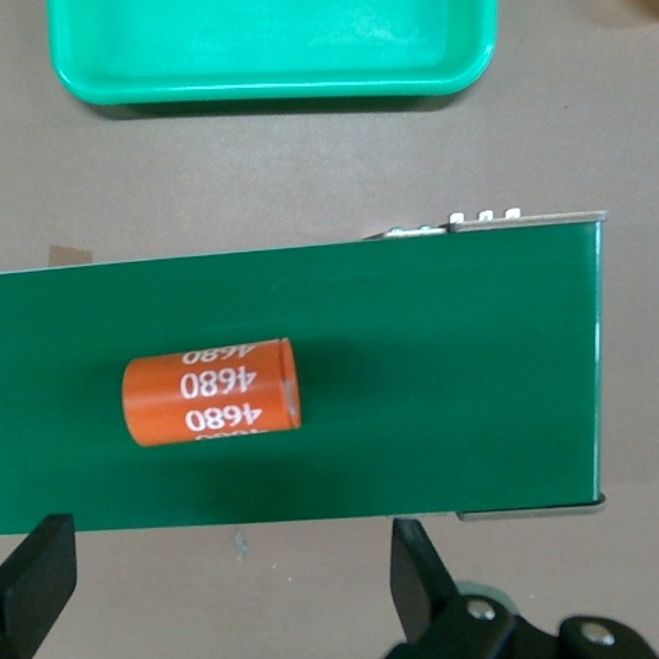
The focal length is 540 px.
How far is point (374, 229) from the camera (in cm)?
33.9
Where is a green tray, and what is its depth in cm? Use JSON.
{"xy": [120, 52], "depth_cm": 33.1}
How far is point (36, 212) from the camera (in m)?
0.35
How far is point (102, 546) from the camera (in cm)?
38.2
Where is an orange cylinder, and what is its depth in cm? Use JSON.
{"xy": [229, 390], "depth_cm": 24.0}
